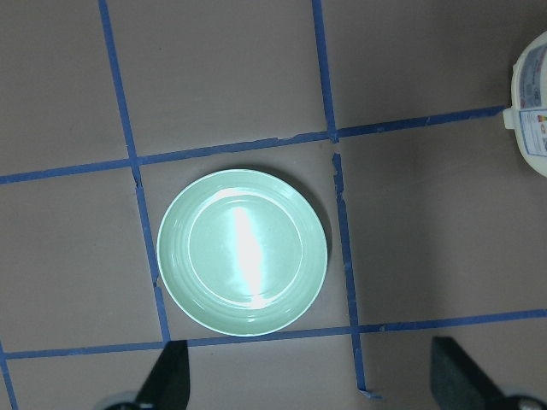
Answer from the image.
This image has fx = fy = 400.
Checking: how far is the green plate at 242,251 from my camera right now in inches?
19.1 inches
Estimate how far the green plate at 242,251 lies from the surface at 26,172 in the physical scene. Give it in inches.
11.5 inches
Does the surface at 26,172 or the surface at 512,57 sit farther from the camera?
the surface at 26,172
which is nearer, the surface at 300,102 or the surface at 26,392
the surface at 300,102
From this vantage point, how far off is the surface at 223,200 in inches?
18.8 inches
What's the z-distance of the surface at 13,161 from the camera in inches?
19.6 inches
